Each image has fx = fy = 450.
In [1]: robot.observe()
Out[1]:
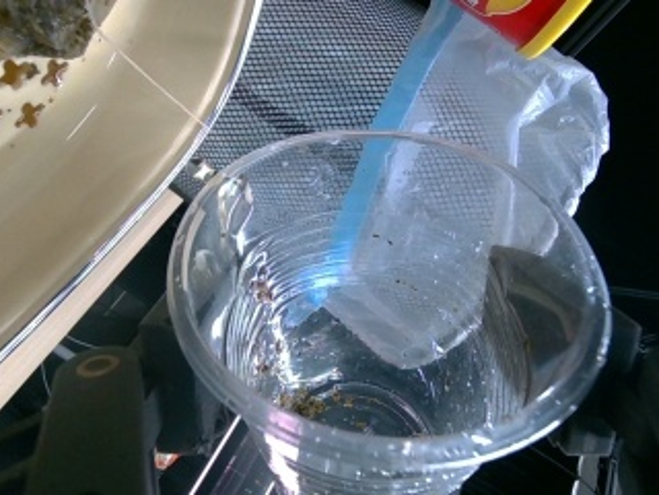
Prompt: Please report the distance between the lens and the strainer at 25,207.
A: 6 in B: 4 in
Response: B

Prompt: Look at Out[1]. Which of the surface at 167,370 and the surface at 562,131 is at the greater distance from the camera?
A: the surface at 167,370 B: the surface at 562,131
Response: B

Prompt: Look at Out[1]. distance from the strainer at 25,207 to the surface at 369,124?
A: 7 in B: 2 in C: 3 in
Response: A

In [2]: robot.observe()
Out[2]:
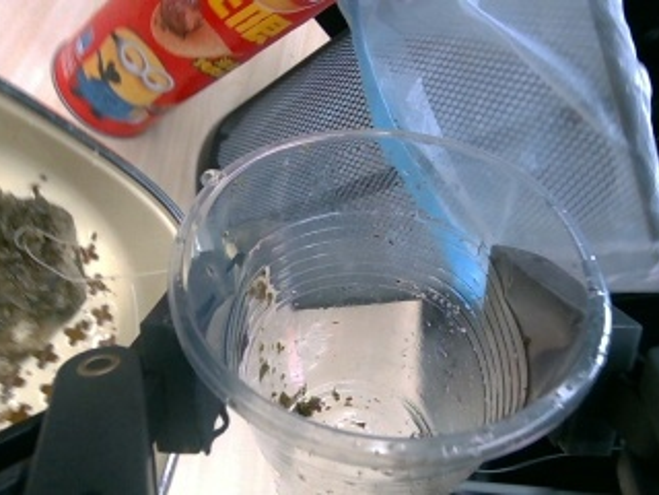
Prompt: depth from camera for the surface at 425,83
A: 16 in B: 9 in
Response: B

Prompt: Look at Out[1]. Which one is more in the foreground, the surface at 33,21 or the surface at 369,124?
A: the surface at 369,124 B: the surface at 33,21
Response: B

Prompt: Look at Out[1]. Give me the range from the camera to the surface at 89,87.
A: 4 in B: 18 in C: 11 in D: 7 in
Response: A

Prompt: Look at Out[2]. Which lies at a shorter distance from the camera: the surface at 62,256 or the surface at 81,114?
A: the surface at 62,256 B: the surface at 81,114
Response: A

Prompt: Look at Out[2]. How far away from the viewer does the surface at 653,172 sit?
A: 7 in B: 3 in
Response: A

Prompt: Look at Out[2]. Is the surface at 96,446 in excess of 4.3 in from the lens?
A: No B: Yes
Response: A

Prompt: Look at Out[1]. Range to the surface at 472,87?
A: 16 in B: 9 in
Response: B

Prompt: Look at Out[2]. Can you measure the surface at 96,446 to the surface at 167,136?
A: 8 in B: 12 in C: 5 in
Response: B

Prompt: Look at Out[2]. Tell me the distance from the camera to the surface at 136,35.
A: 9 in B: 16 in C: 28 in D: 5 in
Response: A

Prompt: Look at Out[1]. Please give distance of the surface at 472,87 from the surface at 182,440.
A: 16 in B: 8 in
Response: B

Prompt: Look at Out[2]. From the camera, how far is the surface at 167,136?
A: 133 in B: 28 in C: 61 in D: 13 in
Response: D

